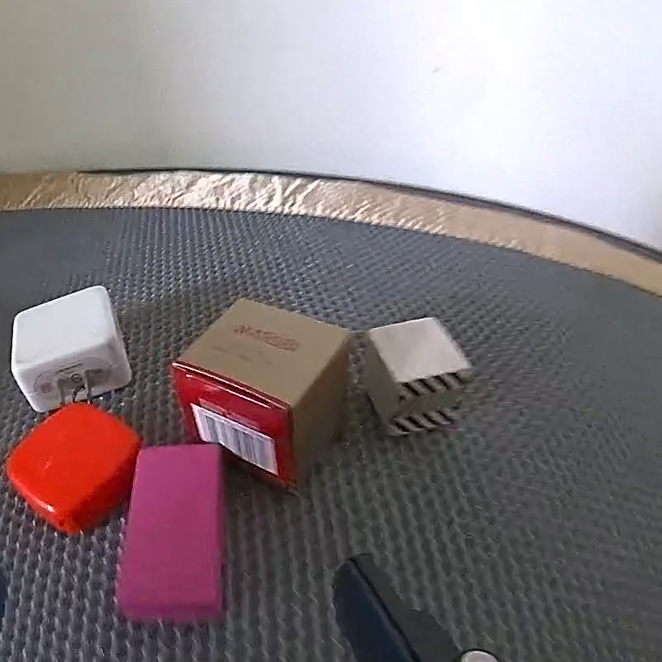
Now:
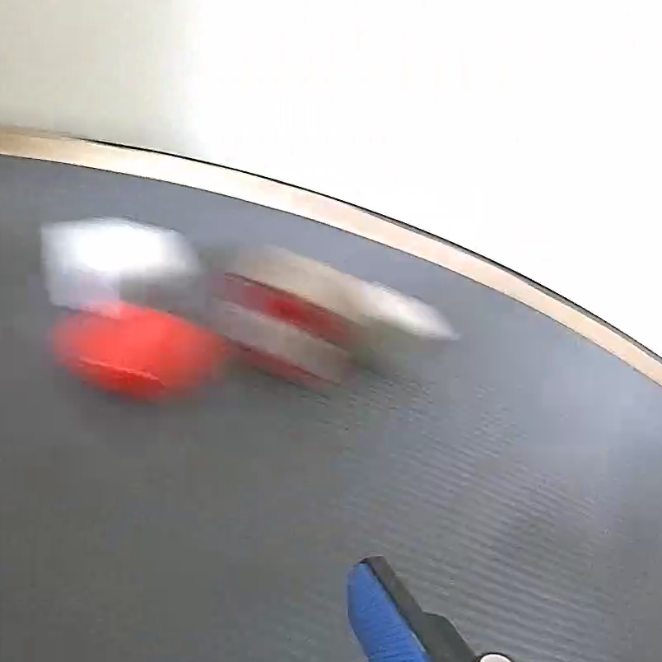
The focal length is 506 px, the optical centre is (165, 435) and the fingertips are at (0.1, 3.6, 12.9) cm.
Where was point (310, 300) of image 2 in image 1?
[224, 379]
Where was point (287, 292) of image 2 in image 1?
[203, 373]
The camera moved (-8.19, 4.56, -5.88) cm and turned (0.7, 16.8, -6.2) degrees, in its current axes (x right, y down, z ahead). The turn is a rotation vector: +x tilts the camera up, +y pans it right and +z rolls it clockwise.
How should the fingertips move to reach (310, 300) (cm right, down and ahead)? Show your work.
Same point in image 1: (224, 379)
Lens distortion: small
With the camera's turn undone = (224, 379) rotated by (-0.7, -16.8, 6.2) degrees = (80, 384)
Disparity in x = 80 - 310 = -230 px
Pixels from centre = 80 - 165 = -85 px
Depth = (focal length × move right - pixels from centre × move ahead) / disparity = (506 × (-8.19) - (-85) × (-5.88)) / (-230) = (-4144.14 - 499.8) / (-230) = -4643.94 / (-230) = 20.2 cm
Right of the camera ≈ 6.1 cm
Down from the camera ≈ -5.7 cm
Offset = (right, down, depth) - fingertips = (6.1, -5.7, 20.2) - (0.1, 3.6, 12.9) = (6.0, -9.3, 7.3) cm
Would closing now pinch that exact spot? no
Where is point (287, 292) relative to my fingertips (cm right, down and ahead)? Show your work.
Same point in image 1: (203, 373)
Lens distortion: small
With the camera's turn undone = (203, 373) rotated by (-0.7, -16.8, 6.2) degrees = (59, 375)
Disparity in x = 59 - 287 = -228 px
Pixels from centre = 59 - 165 = -106 px
Depth = (focal length × move right - pixels from centre × move ahead) / disparity = (506 × (-8.19) - (-106) × (-5.88)) / (-228) = (-4144.14 - 623.28) / (-228) = -4767.42 / (-228) = 20.9 cm
Right of the camera ≈ 5.3 cm
Down from the camera ≈ -6.2 cm
Offset = (right, down, depth) - fingertips = (5.3, -6.2, 20.9) - (0.1, 3.6, 12.9) = (5.2, -9.8, 8.0) cm
Would closing now pinch that exact spot? no
